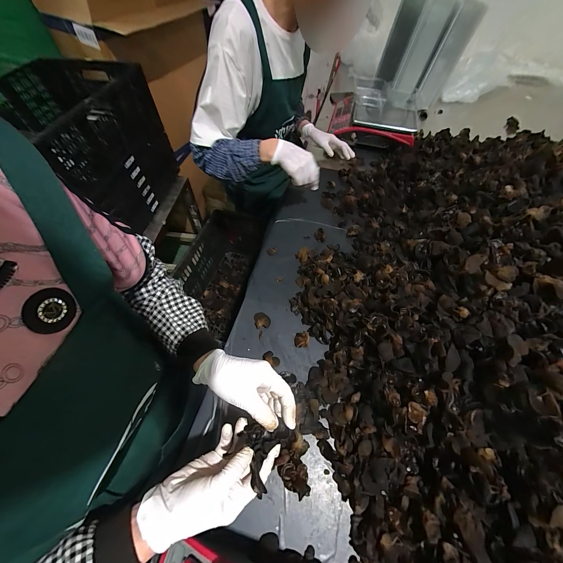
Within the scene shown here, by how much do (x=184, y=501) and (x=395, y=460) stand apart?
30.7 cm

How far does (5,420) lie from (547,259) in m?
0.653

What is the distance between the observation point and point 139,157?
37.34 inches

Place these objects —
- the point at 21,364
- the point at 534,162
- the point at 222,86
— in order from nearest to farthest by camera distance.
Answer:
the point at 21,364 < the point at 534,162 < the point at 222,86

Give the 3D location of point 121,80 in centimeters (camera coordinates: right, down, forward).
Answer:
(-56.5, -71.0, 83.3)

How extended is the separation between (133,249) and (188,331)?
13.3cm

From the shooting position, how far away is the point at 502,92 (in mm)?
1110

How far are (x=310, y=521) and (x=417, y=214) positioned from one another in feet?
2.174

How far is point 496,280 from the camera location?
0.365 m

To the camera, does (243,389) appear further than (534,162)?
No

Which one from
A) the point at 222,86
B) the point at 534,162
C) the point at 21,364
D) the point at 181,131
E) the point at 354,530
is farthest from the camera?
the point at 181,131

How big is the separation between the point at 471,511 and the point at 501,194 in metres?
0.518

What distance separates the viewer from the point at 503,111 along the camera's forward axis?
113.0cm

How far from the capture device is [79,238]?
0.644ft

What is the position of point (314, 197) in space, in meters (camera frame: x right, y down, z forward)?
(0.109, -0.277, 0.778)

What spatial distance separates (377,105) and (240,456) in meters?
1.109

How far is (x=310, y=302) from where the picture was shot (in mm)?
530

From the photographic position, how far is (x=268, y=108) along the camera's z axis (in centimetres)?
68.6

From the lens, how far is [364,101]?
857mm

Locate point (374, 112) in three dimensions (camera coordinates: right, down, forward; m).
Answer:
(0.349, -0.639, 0.891)

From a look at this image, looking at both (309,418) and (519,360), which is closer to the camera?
(519,360)

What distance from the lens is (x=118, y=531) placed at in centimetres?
25.1

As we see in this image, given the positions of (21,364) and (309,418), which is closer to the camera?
(21,364)
